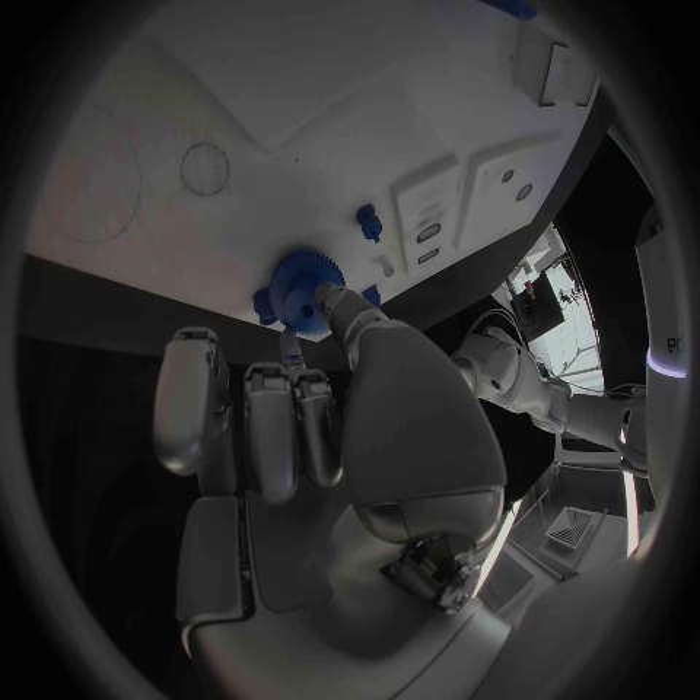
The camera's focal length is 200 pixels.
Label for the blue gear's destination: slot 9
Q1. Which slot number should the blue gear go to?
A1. The blue gear should go to slot 9.

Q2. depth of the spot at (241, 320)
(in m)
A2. 0.181

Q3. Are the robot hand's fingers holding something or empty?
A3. The robot hand is holding a blue gear between its thumb and a finger.

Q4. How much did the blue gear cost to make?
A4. Can't tell from the photo.

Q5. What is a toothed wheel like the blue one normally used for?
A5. Passing turning motion between machine parts.

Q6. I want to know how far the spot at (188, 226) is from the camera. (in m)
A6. 0.080

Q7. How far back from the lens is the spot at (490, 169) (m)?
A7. 0.101

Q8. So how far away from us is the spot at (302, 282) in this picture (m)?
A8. 0.132

